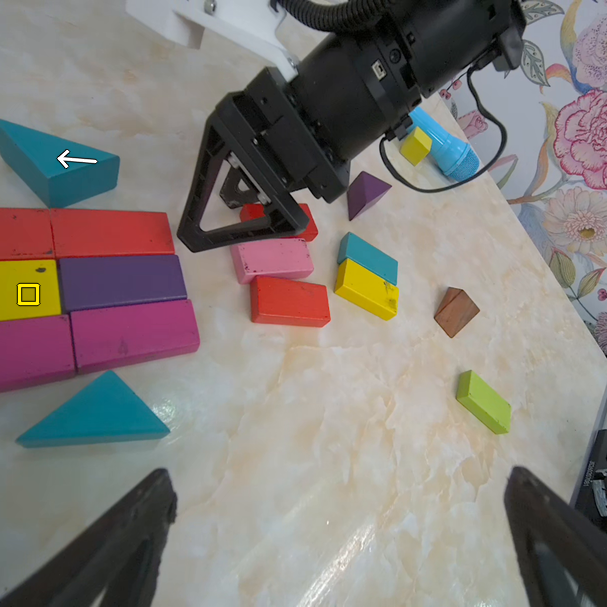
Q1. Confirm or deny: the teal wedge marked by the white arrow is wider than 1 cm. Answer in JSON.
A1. {"estimate": true}

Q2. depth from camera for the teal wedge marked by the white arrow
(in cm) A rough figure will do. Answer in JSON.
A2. {"estimate_cm": 19}

